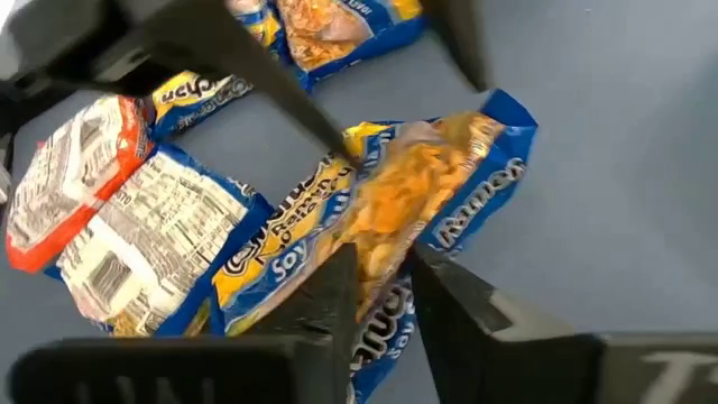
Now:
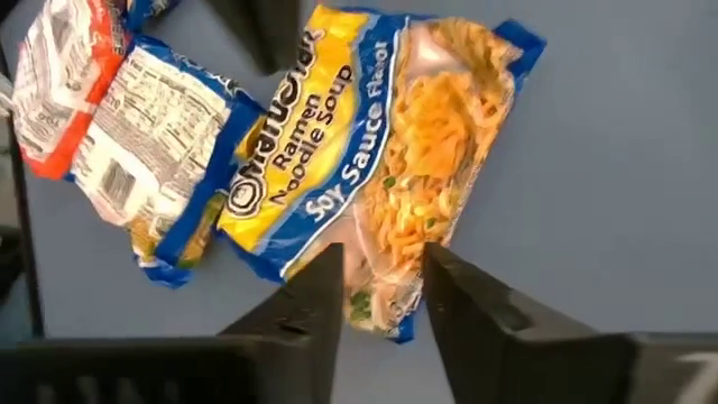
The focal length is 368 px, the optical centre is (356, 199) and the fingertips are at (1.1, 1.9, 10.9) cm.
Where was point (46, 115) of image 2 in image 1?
[49, 205]
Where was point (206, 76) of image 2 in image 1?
[225, 180]
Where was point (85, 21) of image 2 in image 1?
[116, 129]
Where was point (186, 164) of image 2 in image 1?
[192, 257]
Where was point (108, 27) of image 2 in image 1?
[135, 135]
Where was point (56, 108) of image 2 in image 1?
[62, 199]
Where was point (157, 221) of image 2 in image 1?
[148, 317]
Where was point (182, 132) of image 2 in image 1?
[191, 229]
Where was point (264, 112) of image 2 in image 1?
[275, 210]
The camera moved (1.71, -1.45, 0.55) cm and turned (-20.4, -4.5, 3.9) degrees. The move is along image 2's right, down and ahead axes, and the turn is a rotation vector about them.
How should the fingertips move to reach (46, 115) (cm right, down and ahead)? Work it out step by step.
Same point in image 1: (49, 205)
Lens distortion: small
Without the rotation = (49, 205) rotated by (20.4, 4.5, -3.9) degrees = (79, 93)
Shift in x = 79 − 46 = 33 px
Pixels from centre = 79 − 356 = -277 px
Depth = (focal length × move right − pixels from centre × move ahead) ÷ shift = (368 × 1.71 − (-277) × 0.55) ÷ 33 = (629.28 − (-152.35)) ÷ 33 = 781.63 ÷ 33 = 23.7 cm
Right of the camera ≈ -20.3 cm
Down from the camera ≈ -5.5 cm
Offset = (right, down, depth) − fingertips = (-20.3, -5.5, 23.7) − (1.1, 1.9, 10.9) = (-21.4, -7.4, 12.8) cm
Between the fingers? no
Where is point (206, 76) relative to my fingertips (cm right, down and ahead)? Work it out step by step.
Same point in image 1: (225, 180)
Lens distortion: small
Without the rotation = (225, 180) rotated by (20.4, 4.5, -3.9) degrees = (242, 51)
Shift in x = 242 − 206 = 36 px
Pixels from centre = 242 − 356 = -114 px
Depth = (focal length × move right − pixels from centre × move ahead) ÷ shift = (368 × 1.71 − (-114) × 0.55) ÷ 36 = (629.28 − (-62.7)) ÷ 36 = 691.98 ÷ 36 = 19.2 cm
Right of the camera = (x − centre x) × depth ÷ focal length = (206 − 356) × 19.2 ÷ 368 = -7.8 cm
Down from the camera = (y − centre y) × depth ÷ focal length = (76 − 199) × 19.2 ÷ 368 = -6.4 cm
Offset = (right, down, depth) − fingertips = (-7.8, -6.4, 19.2) − (1.1, 1.9, 10.9) = (-8.9, -8.3, 8.3) cm
Between the fingers? no
